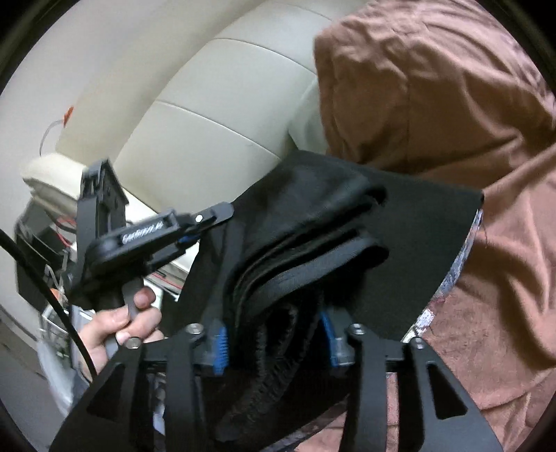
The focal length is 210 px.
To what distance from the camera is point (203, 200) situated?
1.242 ft

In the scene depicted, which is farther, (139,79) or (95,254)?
(139,79)

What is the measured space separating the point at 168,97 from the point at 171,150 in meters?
0.121

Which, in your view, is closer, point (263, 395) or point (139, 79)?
point (263, 395)

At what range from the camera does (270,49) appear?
32.5 centimetres

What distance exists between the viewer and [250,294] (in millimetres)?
94

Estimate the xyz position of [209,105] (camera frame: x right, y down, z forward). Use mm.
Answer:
(-116, -232, 334)

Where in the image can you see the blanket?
(451, 104)

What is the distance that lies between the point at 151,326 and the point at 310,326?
116 mm

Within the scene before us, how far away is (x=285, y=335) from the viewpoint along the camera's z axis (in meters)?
0.096

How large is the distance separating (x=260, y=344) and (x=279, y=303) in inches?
1.02

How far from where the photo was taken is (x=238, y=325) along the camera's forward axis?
9.3 cm

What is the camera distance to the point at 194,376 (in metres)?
0.059

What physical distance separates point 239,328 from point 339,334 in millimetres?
44

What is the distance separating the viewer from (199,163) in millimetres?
355

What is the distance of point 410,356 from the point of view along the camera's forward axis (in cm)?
6.5

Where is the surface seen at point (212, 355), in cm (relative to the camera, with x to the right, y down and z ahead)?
(-2.4, 4.6, 7.4)
